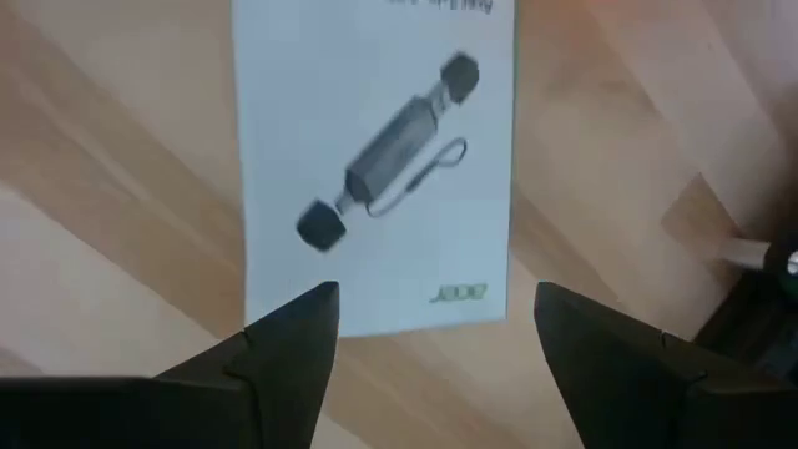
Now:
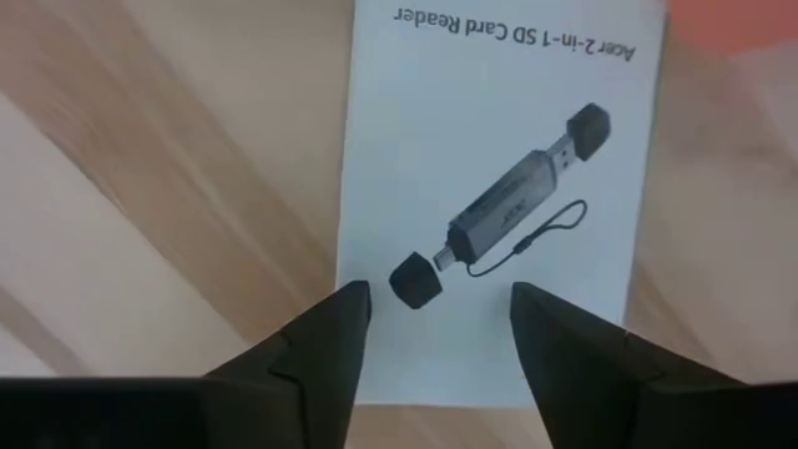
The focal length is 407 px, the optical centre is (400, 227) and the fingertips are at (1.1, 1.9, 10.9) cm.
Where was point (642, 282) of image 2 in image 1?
[524, 206]
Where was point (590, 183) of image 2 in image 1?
[467, 123]
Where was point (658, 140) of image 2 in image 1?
[523, 82]
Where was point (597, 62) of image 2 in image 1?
[460, 16]
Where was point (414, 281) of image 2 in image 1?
[319, 226]
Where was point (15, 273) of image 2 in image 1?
out of view
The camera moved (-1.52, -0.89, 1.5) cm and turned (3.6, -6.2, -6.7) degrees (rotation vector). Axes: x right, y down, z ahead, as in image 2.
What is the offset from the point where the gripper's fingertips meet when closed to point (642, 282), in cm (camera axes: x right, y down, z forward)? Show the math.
In image 1: (524, 206)
Lens distortion: small
Without the rotation = (524, 206) rotated by (-3.6, 6.2, 6.7) degrees = (574, 249)
Shift in x = 574 − 642 = -68 px
Pixels from centre = 574 − 400 = 174 px
Depth = (focal length × move right − pixels from centre × move ahead) ÷ shift = (407 × (-1.52) − 174 × 1.5) ÷ (-68) = (-618.64 − 261) ÷ (-68) = -879.64 ÷ (-68) = 12.9 cm
Right of the camera = (x − centre x) × depth ÷ focal length = (642 − 400) × 12.9 ÷ 407 = 7.7 cm
Down from the camera = (y − centre y) × depth ÷ focal length = (282 − 227) × 12.9 ÷ 407 = 1.7 cm
Offset = (right, down, depth) − fingertips = (7.7, 1.7, 12.9) − (1.1, 1.9, 10.9) = (6.6, -0.2, 2.0) cm
Between the fingers? no
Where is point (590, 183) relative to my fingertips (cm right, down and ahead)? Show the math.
In image 1: (467, 123)
Lens distortion: small
Without the rotation = (467, 123) rotated by (-3.6, 6.2, 6.7) degrees = (522, 159)
Shift in x = 522 − 590 = -68 px
Pixels from centre = 522 − 400 = 122 px
Depth = (focal length × move right − pixels from centre × move ahead) ÷ shift = (407 × (-1.52) − 122 × 1.5) ÷ (-68) = (-618.64 − 183) ÷ (-68) = -801.64 ÷ (-68) = 11.8 cm
Right of the camera = (x − centre x) × depth ÷ focal length = (590 − 400) × 11.8 ÷ 407 = 5.5 cm
Down from the camera = (y − centre y) × depth ÷ focal length = (183 − 227) × 11.8 ÷ 407 = -1.3 cm
Offset = (right, down, depth) − fingertips = (5.5, -1.3, 11.8) − (1.1, 1.9, 10.9) = (4.4, -3.2, 0.9) cm
Between the fingers? no
